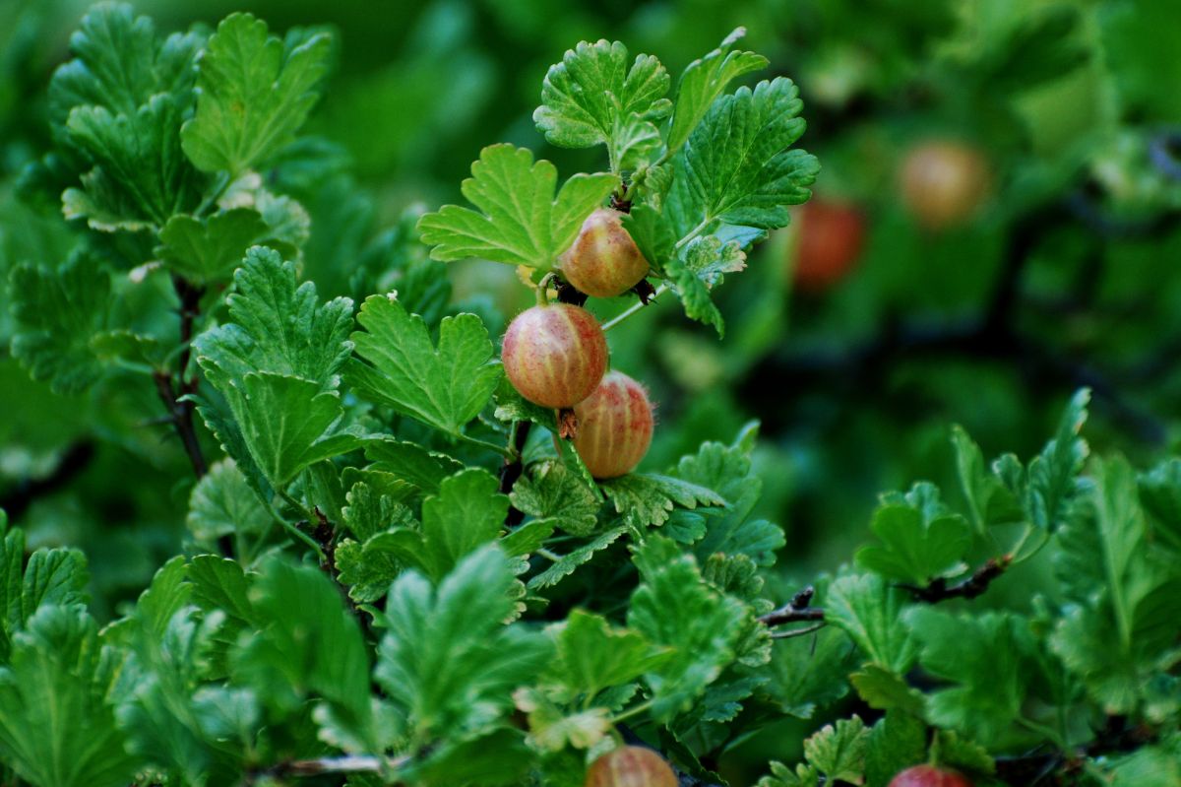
[request] I need the actual distance from the thin twig at column 963, row 585 to the hairy gooseberry at column 555, row 355, not the on-screen one. Reply in plain English.
[reply] Roughly 0.078 meters.
[request] Range to the green leaf at column 515, row 211? Reply in plain English.
[reply] The green leaf at column 515, row 211 sits about 0.279 meters away.
[request] Depth estimate for the young leaf at column 456, row 649, please. Reply in plain English.
[reply] 0.251 meters, roughly.
[request] What's the distance from my viewpoint to the spot at column 720, row 475? Reply in plain English.
[reply] It's 0.328 meters away.
[request] how far away is the hairy gooseberry at column 555, row 355 from the camera in this shot
Reply in plain English.
[reply] That's 0.283 meters.
[request] how far the green leaf at column 515, row 211 from the young leaf at column 456, row 649
Reply in plain English.
[reply] About 0.068 meters, straight-line.
